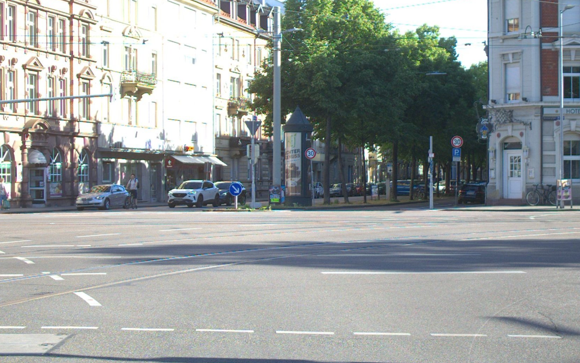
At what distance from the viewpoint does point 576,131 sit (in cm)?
5776

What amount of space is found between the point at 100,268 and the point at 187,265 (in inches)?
52.1

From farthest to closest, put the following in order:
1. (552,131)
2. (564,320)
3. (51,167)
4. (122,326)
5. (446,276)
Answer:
(51,167) → (552,131) → (446,276) → (564,320) → (122,326)

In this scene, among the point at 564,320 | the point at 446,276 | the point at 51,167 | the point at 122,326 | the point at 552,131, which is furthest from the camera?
the point at 51,167

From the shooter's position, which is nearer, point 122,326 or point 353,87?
point 122,326

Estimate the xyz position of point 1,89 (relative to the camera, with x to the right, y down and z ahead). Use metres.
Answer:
(-15.31, -4.83, 63.75)

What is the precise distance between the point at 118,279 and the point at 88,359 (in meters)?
6.53

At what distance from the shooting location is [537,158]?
2279 inches

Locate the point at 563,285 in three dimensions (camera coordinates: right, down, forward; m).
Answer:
(3.52, 1.33, 15.56)

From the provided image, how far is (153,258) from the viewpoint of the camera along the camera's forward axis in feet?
64.2

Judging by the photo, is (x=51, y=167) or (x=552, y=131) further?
(x=51, y=167)

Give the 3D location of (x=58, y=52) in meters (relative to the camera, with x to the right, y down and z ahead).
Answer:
(-13.56, -7.50, 70.59)

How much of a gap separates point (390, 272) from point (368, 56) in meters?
51.7

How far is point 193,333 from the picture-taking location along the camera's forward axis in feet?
35.3

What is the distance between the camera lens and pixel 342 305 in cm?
1317

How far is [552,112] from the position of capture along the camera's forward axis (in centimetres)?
5763

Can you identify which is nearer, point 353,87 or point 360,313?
point 360,313

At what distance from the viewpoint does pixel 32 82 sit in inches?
2655

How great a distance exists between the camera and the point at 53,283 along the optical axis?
15099 mm

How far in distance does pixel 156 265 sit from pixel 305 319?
642 centimetres

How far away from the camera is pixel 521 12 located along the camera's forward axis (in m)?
59.1

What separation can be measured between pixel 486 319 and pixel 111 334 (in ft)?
13.0

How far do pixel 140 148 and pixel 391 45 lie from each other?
19.3 m
